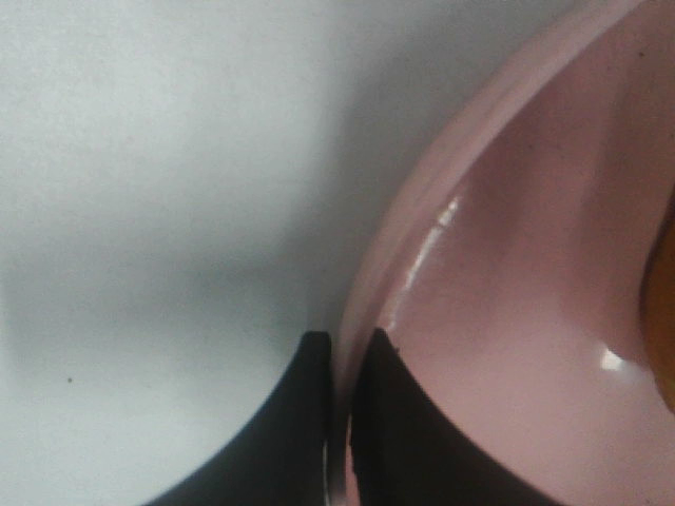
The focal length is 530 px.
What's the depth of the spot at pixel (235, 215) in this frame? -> 10.7 centimetres
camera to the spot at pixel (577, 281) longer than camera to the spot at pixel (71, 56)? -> yes
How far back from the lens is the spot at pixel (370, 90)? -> 10.3 centimetres
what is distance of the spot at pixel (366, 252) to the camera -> 11.6 centimetres
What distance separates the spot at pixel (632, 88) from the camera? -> 10.9 centimetres
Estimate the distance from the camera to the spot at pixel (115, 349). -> 11.3 centimetres
